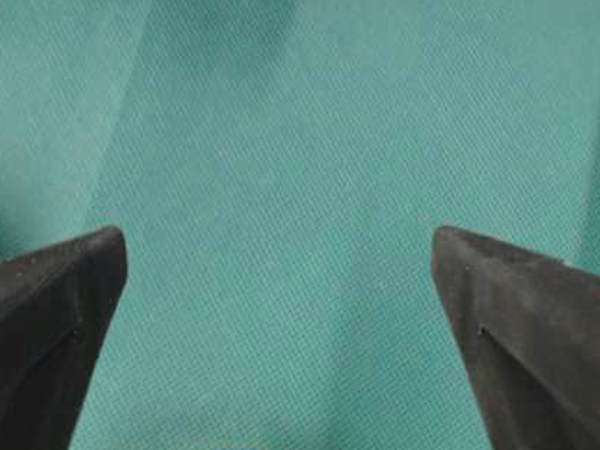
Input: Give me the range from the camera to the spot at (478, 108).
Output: I'd estimate 10.7 inches.
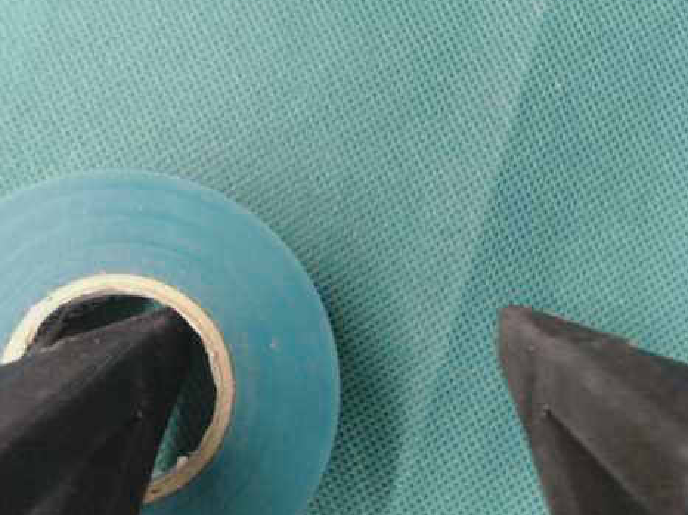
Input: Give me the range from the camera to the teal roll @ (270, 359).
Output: I'd estimate 6.0 inches.
